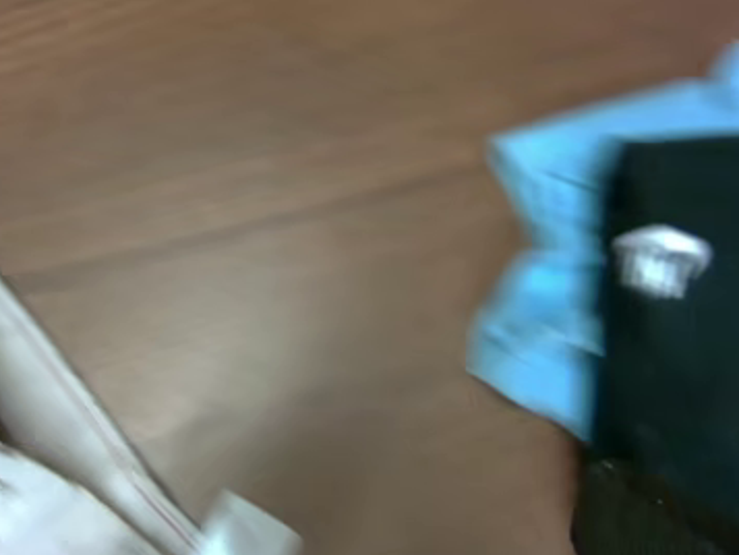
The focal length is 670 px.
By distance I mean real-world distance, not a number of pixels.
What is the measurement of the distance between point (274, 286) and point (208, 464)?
8.9cm

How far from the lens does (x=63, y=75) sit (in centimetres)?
33.0

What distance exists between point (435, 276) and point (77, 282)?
0.18 m

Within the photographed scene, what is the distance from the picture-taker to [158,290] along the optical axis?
1.040 ft

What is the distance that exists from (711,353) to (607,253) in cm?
5.9

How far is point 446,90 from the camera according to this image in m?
0.36

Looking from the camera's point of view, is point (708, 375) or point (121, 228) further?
point (121, 228)

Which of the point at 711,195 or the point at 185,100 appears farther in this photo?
the point at 185,100

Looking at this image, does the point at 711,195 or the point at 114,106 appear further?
the point at 114,106

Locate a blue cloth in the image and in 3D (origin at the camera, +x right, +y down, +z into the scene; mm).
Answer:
[537, 324], at (74, 21, 320)

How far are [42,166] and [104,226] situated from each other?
0.152ft

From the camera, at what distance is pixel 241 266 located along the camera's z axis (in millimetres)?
327

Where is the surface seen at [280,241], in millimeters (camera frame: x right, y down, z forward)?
(-45, -18, 332)

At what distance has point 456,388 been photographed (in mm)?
333

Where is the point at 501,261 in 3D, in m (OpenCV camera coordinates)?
(0.064, -0.008, 0.349)

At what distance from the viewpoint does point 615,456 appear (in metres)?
0.30

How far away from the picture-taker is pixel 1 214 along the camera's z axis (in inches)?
12.23

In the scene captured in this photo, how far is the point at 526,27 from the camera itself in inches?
14.92
